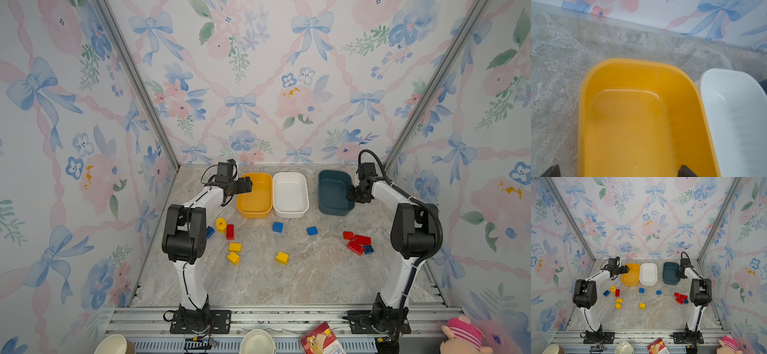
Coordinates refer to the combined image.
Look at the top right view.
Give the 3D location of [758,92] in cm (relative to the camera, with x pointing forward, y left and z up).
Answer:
(29.4, -19.1, -0.9)

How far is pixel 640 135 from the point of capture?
0.207m

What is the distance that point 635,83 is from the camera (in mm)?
208

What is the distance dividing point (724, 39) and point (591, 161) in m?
0.470

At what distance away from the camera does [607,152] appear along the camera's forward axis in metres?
0.172

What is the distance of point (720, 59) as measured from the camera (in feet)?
1.291

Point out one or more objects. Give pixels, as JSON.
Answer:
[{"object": "yellow tub", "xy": [583, 118]}]

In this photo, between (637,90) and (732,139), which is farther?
(732,139)

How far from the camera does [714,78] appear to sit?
0.268 metres

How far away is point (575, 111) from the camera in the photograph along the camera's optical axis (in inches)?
6.70

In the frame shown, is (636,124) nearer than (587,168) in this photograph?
No

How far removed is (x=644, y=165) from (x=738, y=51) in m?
0.413

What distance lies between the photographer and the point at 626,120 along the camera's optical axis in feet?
0.663

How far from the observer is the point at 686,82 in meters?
0.203

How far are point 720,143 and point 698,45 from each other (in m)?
0.215

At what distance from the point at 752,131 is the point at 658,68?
9.16 inches

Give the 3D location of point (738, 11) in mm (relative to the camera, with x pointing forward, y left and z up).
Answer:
(369, -195, 163)

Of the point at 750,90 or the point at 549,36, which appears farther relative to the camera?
the point at 750,90
